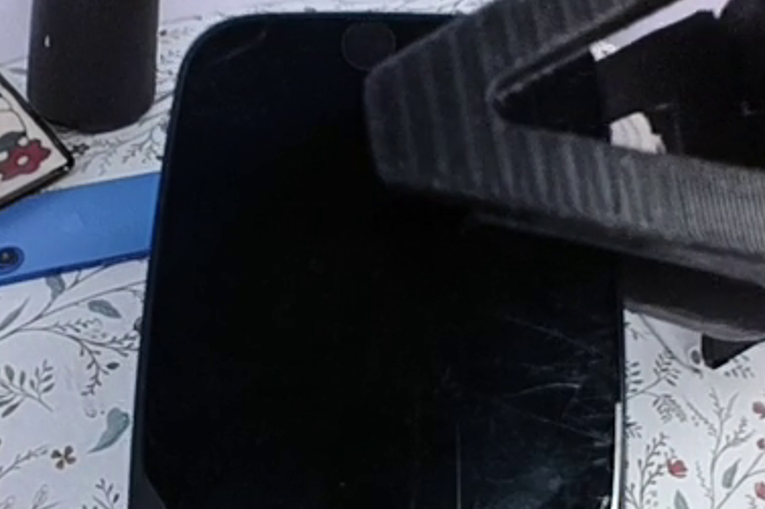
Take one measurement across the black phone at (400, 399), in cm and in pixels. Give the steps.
Real size ≈ 6.8 cm
Edges: (138, 399), (619, 399)
Size in pixels = 619 − 138 = 481 px
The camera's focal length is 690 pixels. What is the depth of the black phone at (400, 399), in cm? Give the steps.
Depth = focal length × real size ÷ size in pixels = 690 × 6.8 ÷ 481 = 9.8 cm
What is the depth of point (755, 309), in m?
0.116
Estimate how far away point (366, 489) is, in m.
0.090
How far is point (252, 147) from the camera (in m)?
0.101
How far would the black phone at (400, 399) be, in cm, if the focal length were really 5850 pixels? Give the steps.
Depth = focal length × real size ÷ size in pixels = 5850 × 6.8 ÷ 481 = 82.7 cm
